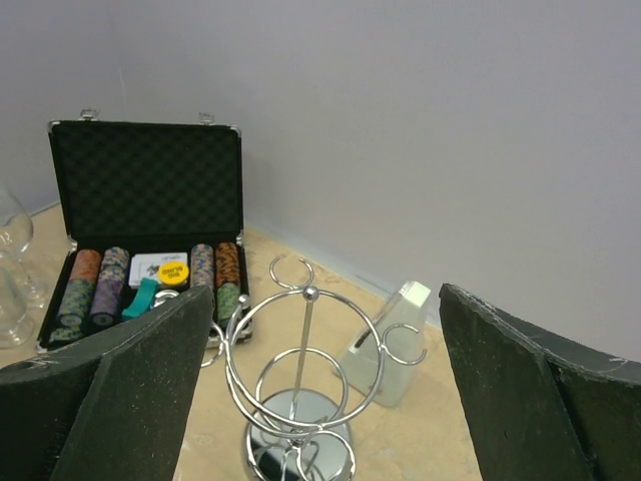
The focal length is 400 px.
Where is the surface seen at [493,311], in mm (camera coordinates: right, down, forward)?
(48, 19, 114)

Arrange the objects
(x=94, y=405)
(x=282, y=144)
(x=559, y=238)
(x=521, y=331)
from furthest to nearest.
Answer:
(x=282, y=144) > (x=559, y=238) > (x=521, y=331) > (x=94, y=405)

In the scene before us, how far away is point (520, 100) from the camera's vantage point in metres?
0.495

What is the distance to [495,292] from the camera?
0.656 meters

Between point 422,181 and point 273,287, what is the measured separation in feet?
1.056

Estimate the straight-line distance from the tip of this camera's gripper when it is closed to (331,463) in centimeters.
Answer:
43.2

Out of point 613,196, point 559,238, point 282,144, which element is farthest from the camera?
point 282,144

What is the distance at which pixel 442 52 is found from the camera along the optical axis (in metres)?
0.516

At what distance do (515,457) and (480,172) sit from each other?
0.533 m

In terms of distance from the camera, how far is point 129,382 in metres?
0.088

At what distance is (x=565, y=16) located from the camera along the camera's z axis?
1.417 feet

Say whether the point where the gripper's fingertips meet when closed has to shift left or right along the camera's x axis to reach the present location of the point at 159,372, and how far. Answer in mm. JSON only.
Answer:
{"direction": "left", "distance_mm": 43}

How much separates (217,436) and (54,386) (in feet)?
1.702

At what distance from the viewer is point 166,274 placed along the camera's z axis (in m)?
0.667

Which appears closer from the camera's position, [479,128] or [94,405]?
[94,405]

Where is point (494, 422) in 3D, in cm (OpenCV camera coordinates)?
(4.3, 4.5, 10.1)

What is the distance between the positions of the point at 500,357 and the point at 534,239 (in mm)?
548

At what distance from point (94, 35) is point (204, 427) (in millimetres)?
767

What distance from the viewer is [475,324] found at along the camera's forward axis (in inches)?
4.46

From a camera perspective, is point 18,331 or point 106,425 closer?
point 106,425

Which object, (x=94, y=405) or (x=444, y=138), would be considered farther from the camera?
(x=444, y=138)

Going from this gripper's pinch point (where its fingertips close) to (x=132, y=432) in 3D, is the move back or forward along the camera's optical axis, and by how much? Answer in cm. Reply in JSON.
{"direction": "back", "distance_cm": 5.9}

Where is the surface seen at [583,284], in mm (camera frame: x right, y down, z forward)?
(374, 55, 572)

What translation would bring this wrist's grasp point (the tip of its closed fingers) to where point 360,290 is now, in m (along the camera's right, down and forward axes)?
(0.062, 0.065, 0.604)

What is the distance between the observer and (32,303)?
2.048ft

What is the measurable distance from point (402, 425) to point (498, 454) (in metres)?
0.516

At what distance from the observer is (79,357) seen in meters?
0.080
